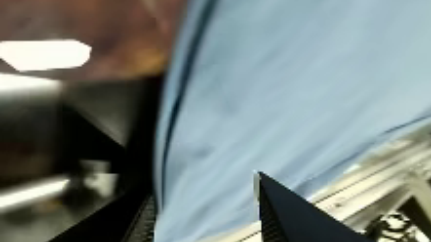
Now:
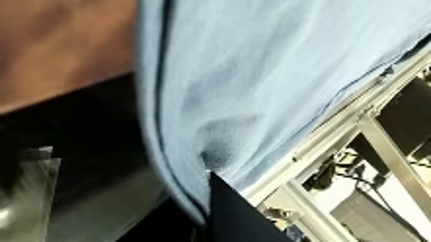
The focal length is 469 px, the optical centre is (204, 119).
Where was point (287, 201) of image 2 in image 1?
out of view
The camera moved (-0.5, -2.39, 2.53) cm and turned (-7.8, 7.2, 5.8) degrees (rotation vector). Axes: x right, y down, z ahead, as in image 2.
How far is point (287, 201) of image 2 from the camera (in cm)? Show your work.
Same point in image 1: out of view, so can't triangulate
Estimated depth: about 39.4 cm
